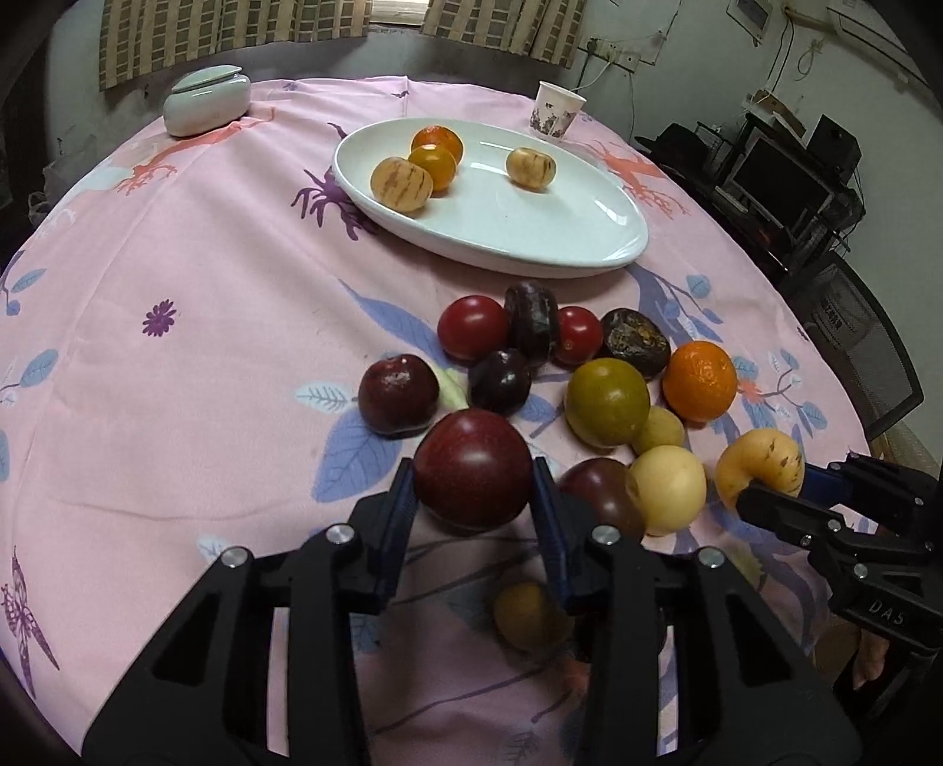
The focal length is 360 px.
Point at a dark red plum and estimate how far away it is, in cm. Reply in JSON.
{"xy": [472, 466], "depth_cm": 10.1}
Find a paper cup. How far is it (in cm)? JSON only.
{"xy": [557, 112], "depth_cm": 39.6}
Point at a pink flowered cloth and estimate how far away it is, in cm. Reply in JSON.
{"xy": [207, 354], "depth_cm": 14.1}
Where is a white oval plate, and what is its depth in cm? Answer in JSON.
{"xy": [560, 218], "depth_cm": 27.5}
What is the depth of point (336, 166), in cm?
19.8
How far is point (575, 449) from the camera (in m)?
0.156
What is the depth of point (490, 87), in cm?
90.7
